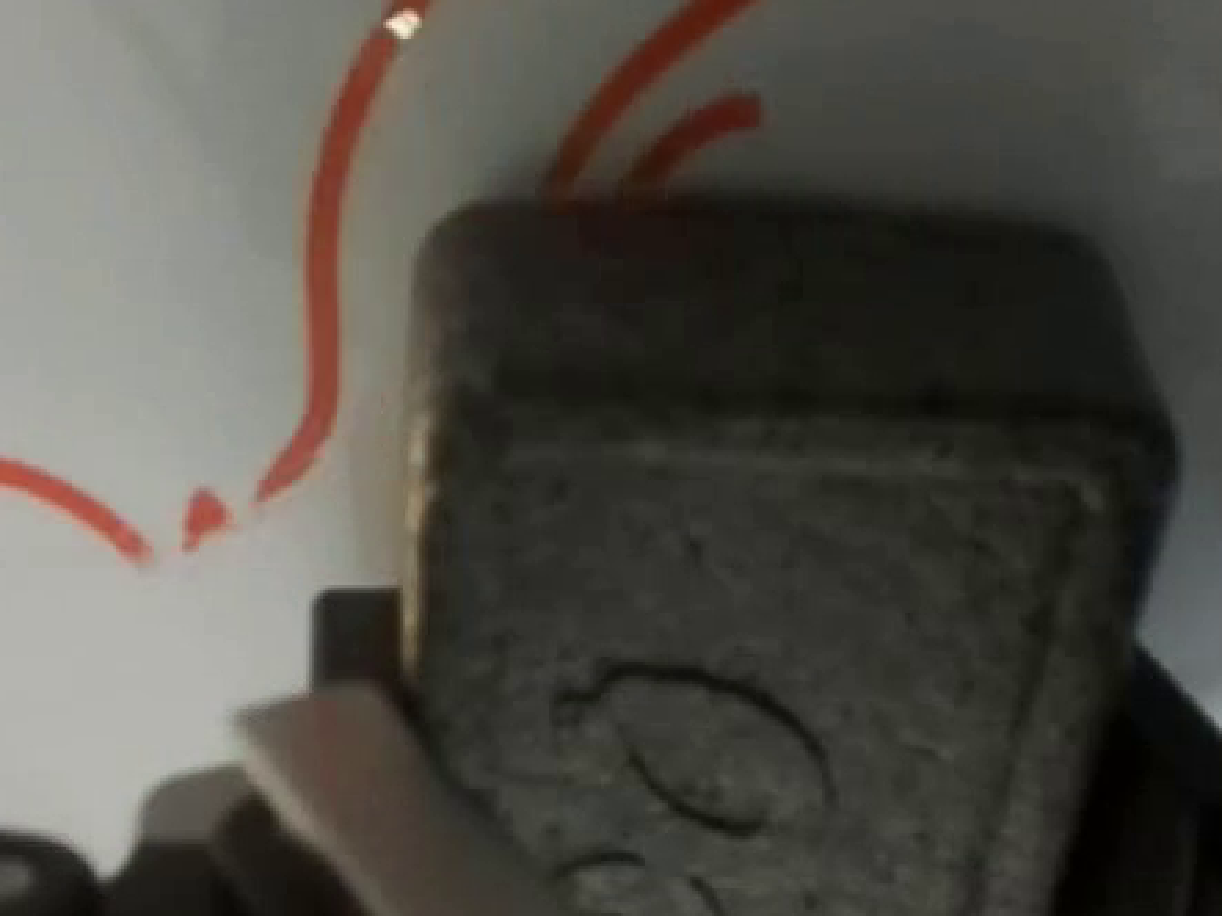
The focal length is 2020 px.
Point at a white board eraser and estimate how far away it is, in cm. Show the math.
Location: (782, 611)
Edge pixels: (405, 661), (1121, 691)
Span in pixels = √((1121 − 405)² + (691 − 661)²) = 717 px
Real span ≈ 4.9 cm
Distance = focal length × real span / span in pixels = 2020 × 4.9 / 717 = 13.8 cm
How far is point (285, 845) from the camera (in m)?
0.121
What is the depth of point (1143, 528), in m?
0.133
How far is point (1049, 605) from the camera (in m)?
0.135
